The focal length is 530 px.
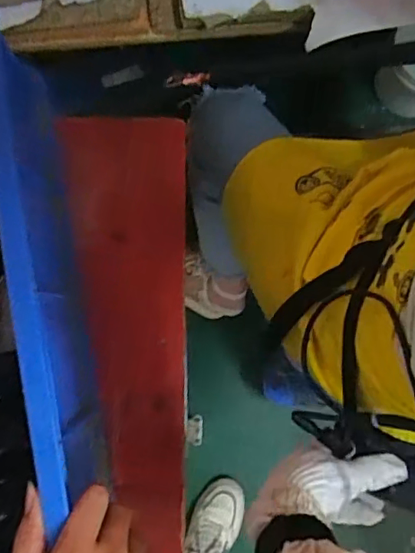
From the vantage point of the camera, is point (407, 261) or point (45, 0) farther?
point (45, 0)

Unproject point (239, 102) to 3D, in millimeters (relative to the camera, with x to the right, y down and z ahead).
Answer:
(43, -232, 678)

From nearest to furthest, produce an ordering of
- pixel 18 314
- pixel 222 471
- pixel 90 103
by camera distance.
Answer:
1. pixel 18 314
2. pixel 90 103
3. pixel 222 471

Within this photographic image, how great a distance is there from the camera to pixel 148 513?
59.3 cm

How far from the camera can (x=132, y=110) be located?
2.299 feet

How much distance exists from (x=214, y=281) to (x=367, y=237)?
52.8 centimetres

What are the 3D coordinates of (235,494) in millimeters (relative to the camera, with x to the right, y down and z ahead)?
(65, 499, 1278)

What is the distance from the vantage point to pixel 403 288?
400mm

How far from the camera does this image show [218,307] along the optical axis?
105.9cm

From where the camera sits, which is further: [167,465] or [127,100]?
[127,100]

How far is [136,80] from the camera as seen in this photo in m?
0.659

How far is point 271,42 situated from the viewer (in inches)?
24.82

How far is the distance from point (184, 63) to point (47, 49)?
164 millimetres

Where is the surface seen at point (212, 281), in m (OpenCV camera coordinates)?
(0.009, 0.006, 1.000)

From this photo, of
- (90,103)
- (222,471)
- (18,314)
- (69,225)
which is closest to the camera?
(18,314)

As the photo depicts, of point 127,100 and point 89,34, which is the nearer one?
point 89,34

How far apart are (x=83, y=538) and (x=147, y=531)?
0.740 ft

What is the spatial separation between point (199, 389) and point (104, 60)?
83.3 cm

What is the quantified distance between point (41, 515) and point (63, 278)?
0.720ft

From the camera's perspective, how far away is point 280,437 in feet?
4.254

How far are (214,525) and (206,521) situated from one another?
0.019 m

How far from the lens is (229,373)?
1.281m

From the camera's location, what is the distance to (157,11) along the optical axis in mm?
593
